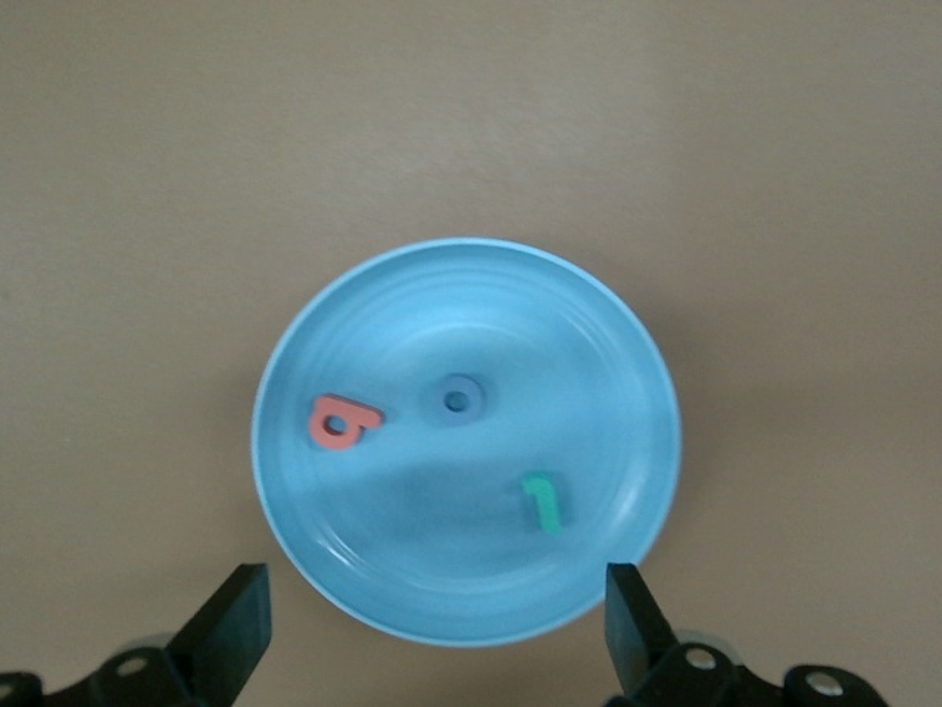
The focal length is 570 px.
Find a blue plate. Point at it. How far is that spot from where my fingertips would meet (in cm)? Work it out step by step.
Where the fingertips would meet: pixel (439, 575), depth ≈ 16.4 cm
Blue plate: pixel (459, 519), depth ≈ 28.7 cm
Forward = object depth − fingertip depth = 28.7 − 16.4 = 12.3 cm
Right of the fingertips ≈ 0.2 cm
Down from the fingertips ≈ 1.8 cm
Total distance = √(forward² + right² + down²) = √(12.3² + 0.2² + 1.8²) = 12.4 cm
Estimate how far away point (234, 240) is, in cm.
26.9
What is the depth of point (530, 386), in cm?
27.8
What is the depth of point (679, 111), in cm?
26.5
